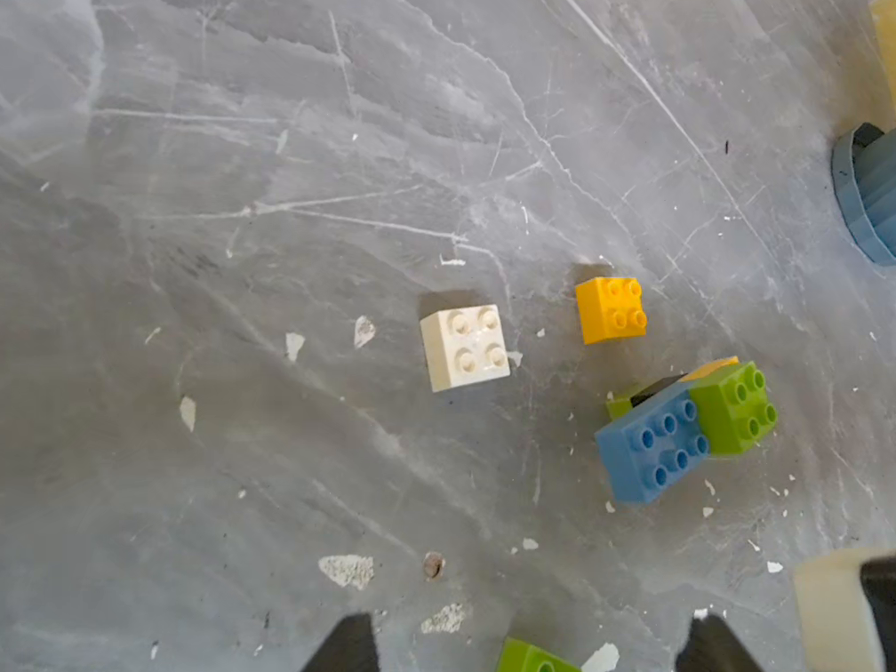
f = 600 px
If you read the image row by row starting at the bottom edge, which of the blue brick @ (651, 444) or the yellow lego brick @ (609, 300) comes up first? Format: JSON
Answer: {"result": "the blue brick"}
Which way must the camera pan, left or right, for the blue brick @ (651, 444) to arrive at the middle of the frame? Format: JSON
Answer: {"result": "right"}
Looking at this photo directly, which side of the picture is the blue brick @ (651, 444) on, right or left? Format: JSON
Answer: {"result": "right"}
